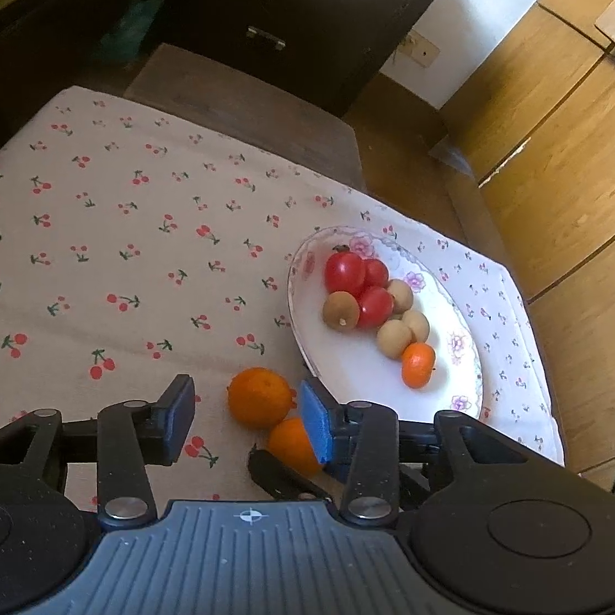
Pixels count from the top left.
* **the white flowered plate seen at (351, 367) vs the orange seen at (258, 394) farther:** The white flowered plate.
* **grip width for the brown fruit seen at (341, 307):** 0.026 m.
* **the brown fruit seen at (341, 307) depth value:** 0.268 m.
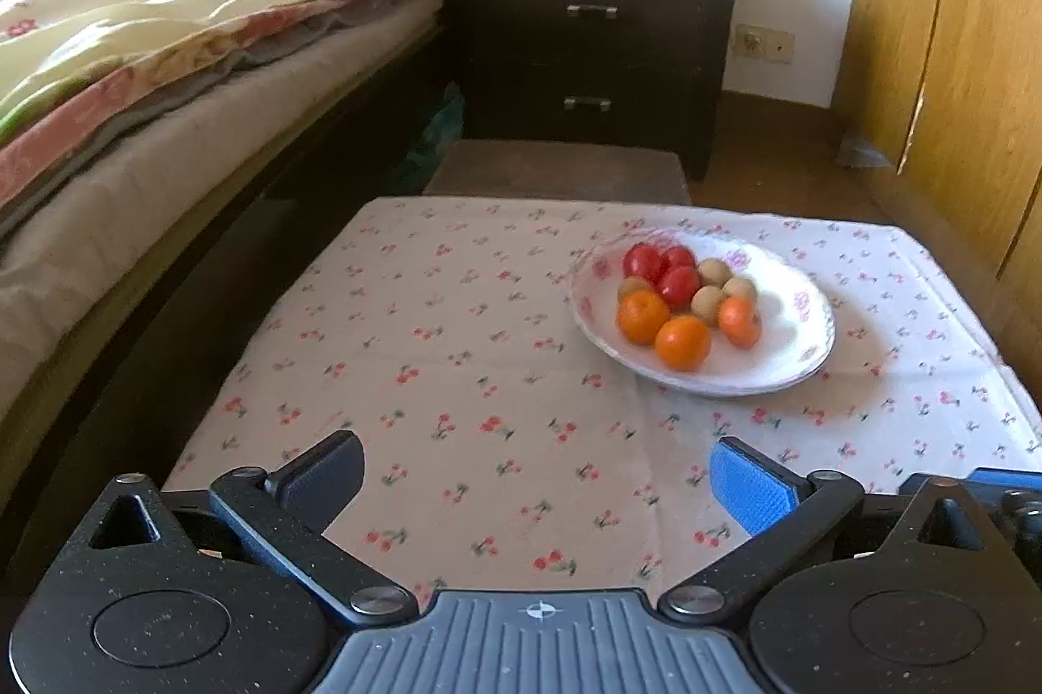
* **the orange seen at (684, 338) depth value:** 0.308 m.
